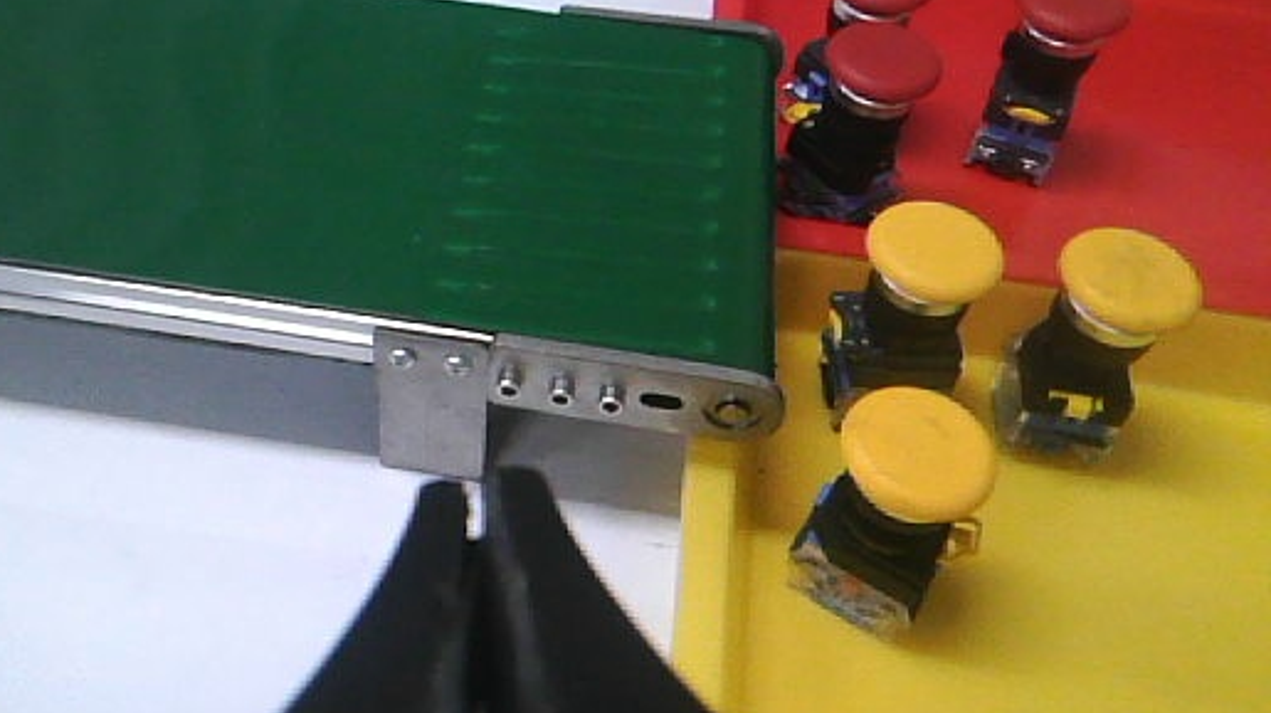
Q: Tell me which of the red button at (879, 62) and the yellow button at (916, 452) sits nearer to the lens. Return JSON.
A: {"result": "yellow button"}
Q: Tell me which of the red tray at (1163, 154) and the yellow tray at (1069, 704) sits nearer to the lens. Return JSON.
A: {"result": "yellow tray"}
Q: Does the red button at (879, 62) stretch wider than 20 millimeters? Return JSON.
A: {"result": true}
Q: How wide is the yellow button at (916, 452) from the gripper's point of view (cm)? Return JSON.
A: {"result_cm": 3.6}
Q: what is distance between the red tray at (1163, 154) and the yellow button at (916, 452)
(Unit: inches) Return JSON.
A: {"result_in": 10.3}
